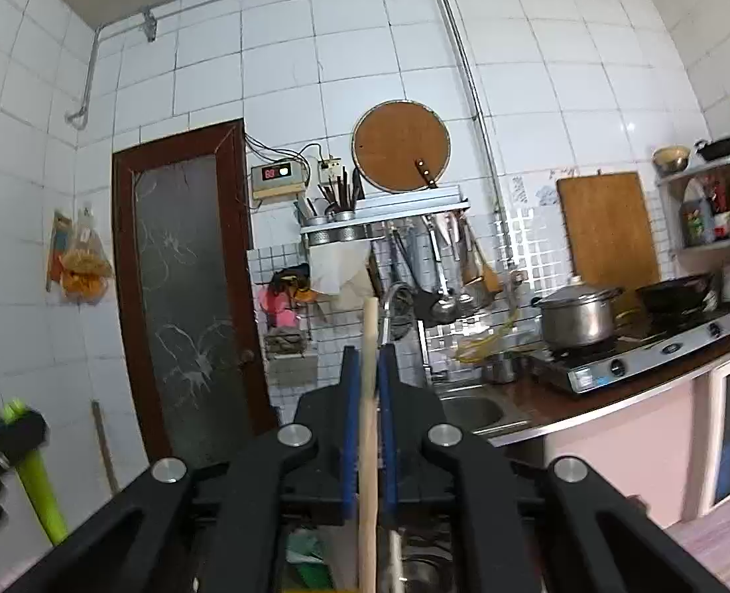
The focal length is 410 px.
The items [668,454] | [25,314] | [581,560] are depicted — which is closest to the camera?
[581,560]

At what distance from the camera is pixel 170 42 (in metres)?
1.503

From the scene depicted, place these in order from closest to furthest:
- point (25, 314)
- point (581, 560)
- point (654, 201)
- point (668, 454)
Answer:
point (581, 560), point (668, 454), point (25, 314), point (654, 201)

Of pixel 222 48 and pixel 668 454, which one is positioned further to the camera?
pixel 222 48

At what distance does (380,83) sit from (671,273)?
151.5 cm

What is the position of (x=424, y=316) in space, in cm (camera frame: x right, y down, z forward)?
(19.4, 6.6, 132.5)

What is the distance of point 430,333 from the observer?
140.7 centimetres

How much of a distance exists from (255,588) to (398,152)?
5.007 ft

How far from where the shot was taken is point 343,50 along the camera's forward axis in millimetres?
1474

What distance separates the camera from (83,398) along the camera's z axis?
1.453 m

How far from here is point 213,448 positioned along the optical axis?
1.530 meters

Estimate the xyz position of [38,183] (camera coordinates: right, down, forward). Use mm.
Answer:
(-1382, -427, 1261)

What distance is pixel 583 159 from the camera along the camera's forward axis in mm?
1446

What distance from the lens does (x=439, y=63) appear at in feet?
4.804

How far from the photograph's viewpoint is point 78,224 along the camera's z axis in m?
1.467

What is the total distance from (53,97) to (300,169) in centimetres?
127.4

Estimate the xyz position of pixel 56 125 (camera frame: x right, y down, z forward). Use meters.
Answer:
(-1.423, -0.731, 1.350)

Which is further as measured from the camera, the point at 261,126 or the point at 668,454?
the point at 261,126

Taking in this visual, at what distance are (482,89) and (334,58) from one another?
0.627m

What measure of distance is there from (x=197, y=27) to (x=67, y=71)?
2.337 ft

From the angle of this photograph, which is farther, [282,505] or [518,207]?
[518,207]

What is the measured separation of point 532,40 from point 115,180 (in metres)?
1.986

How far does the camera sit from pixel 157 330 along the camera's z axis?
60.29 inches
